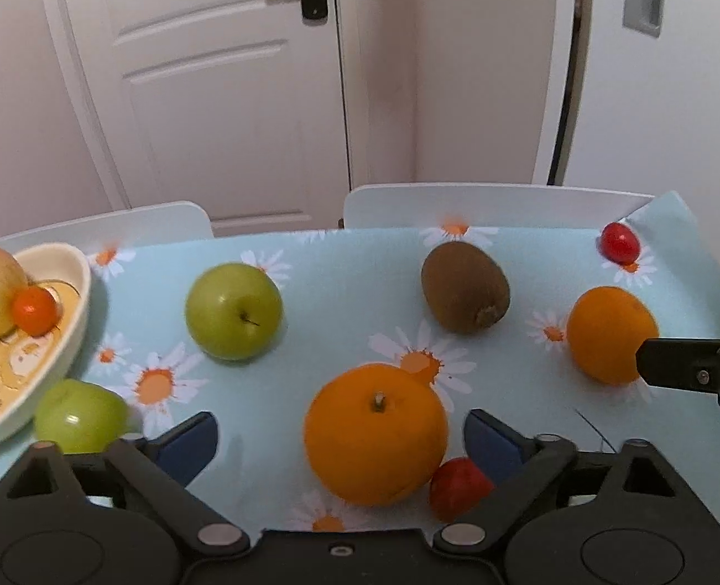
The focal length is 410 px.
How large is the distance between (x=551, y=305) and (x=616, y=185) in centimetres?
21.8

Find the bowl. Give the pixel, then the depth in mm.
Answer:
(71, 327), 205 mm

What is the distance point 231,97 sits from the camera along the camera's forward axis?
101.7 centimetres

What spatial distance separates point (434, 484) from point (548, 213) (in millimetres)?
234

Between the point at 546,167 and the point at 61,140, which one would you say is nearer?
the point at 546,167

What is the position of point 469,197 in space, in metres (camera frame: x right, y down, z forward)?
(0.081, -0.071, 0.293)

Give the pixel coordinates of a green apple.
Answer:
(79, 423)

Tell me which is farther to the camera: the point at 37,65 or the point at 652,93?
the point at 37,65

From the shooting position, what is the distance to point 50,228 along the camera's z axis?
0.942 ft

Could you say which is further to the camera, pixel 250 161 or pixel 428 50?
pixel 250 161

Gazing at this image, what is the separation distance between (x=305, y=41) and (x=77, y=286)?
3.033ft

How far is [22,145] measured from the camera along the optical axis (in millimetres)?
755

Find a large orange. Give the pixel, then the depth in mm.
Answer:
(375, 434), 146 mm

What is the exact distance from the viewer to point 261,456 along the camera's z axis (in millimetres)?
185

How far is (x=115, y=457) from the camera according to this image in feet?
0.25

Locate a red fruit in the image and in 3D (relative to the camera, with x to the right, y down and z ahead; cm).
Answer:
(458,487), at (4.0, 7.6, 14.7)

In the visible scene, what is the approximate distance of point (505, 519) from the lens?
6.1 centimetres

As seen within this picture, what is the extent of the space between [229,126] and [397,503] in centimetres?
114.6

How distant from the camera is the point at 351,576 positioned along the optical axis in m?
0.05

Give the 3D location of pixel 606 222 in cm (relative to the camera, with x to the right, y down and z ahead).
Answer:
(20.9, -6.3, 30.2)

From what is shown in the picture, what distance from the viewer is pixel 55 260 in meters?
0.28
